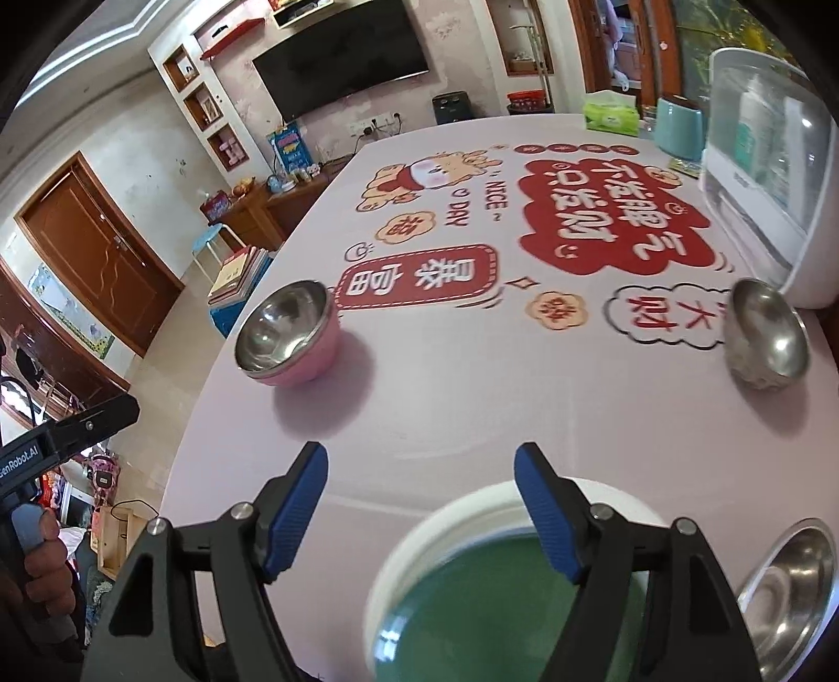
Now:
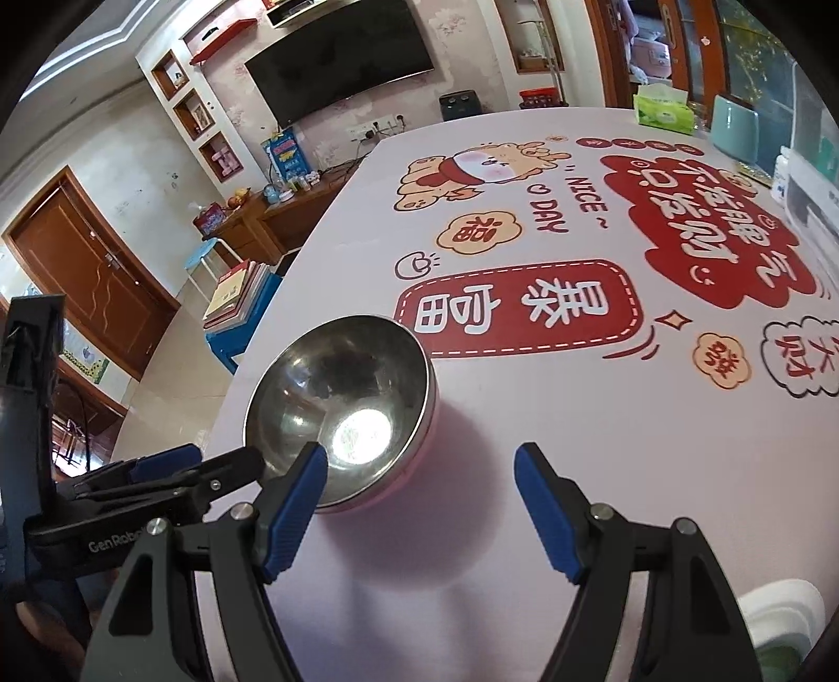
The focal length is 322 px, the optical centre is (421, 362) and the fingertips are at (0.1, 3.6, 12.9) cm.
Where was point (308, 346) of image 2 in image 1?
[274, 298]
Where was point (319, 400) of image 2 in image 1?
[278, 328]
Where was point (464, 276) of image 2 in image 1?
[385, 259]
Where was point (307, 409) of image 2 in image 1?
[271, 331]
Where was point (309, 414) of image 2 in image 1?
[272, 335]
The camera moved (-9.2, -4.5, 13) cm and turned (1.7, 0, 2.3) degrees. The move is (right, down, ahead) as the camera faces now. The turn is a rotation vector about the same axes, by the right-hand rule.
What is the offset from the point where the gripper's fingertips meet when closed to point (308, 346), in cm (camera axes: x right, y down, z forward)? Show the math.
Match in image 1: (274, 298)
Lens distortion: too large to triangulate
Estimated depth ≈ 20.1 cm
Right of the camera ≈ -7.4 cm
Down from the camera ≈ -1.0 cm
From the fingertips = (right, down, depth) − fingertips = (-7.4, -1.0, 20.1) − (0.1, 3.6, 12.9) = (-7.5, -4.6, 7.2) cm
Would closing now pinch that exact spot? no
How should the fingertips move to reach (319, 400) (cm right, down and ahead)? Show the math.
Match in image 1: (278, 328)
Lens distortion: too large to triangulate
Estimated depth ≈ 19.7 cm
Right of the camera ≈ -6.5 cm
Down from the camera ≈ 2.4 cm
From the fingertips = (right, down, depth) − fingertips = (-6.5, 2.4, 19.7) − (0.1, 3.6, 12.9) = (-6.6, -1.2, 6.8) cm
Would closing now pinch that exact spot? no
